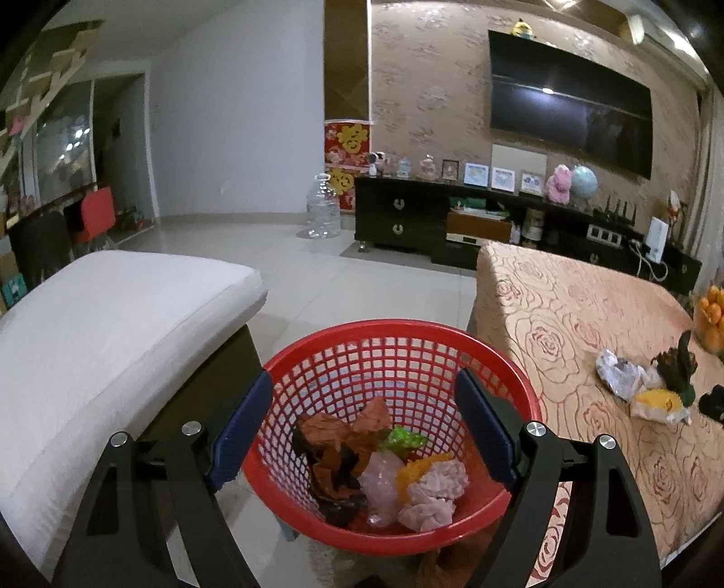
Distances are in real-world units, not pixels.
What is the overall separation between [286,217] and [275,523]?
2.115 meters

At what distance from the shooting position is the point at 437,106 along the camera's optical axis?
141.1 centimetres

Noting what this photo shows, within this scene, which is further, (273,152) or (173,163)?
(173,163)

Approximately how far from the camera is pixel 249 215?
2249 millimetres

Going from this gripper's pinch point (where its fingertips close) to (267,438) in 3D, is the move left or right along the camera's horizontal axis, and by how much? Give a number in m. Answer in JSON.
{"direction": "left", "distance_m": 0.072}

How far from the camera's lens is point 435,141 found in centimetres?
153.9

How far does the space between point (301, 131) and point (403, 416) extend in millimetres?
2075

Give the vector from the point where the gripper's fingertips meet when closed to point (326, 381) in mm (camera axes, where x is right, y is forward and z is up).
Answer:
(-35, 131, -43)

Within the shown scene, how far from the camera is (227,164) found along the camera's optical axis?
6.809ft

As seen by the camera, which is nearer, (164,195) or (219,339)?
(219,339)

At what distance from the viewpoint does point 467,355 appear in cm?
24.0

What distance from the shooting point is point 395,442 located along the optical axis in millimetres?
281

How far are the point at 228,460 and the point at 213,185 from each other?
110.50 inches

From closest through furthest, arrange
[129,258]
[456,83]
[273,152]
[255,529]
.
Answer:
[255,529]
[129,258]
[456,83]
[273,152]

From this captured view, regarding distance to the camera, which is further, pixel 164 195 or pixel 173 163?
pixel 164 195

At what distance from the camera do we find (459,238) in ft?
4.668

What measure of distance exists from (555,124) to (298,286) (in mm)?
1749

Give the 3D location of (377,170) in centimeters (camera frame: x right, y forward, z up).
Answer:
(8.2, 144.6, 72.9)

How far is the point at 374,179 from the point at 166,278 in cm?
119.8

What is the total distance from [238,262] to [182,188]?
170.9cm

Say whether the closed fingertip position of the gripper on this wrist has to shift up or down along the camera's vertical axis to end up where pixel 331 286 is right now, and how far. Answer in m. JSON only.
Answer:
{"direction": "up", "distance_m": 0.106}

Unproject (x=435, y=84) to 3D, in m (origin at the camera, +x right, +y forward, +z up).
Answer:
(0.464, 1.333, 1.368)

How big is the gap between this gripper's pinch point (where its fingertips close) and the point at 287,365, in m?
0.117

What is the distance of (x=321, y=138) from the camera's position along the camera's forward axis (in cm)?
174.6

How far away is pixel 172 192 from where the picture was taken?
2.432 m

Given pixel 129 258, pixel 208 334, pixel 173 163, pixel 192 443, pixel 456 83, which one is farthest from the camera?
pixel 173 163

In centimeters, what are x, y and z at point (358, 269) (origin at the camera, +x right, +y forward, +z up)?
(-2.3, 144.1, 16.3)
